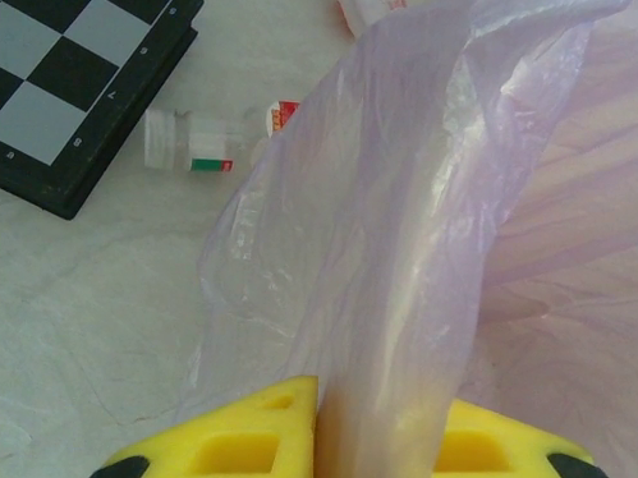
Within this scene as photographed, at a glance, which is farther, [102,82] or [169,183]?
[169,183]

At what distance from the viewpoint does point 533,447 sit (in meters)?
0.064

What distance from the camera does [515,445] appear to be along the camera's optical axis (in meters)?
0.065

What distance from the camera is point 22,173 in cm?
30.1

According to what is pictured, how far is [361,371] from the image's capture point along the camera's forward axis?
0.071 meters

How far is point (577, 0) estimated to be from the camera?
88 millimetres

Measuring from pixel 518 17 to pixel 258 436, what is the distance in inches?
3.18

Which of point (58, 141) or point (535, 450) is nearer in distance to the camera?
point (535, 450)

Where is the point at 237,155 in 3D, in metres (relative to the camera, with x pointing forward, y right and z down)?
(0.345, -0.056, -0.058)

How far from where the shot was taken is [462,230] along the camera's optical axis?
71 millimetres

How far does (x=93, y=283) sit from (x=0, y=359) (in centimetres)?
6.6

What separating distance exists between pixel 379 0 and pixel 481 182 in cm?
38.7

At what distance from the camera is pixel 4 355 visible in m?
0.312

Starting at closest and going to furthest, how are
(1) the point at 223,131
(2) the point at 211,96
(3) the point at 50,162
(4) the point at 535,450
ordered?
1. (4) the point at 535,450
2. (3) the point at 50,162
3. (1) the point at 223,131
4. (2) the point at 211,96

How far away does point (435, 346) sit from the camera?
67 mm

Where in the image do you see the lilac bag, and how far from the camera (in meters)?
(450, 161), 0.072 meters

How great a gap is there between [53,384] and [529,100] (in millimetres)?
328

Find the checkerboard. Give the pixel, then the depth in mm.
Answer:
[42, 46], 319 mm

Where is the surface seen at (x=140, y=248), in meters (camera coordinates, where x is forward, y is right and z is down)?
(0.351, -0.122, 0.006)
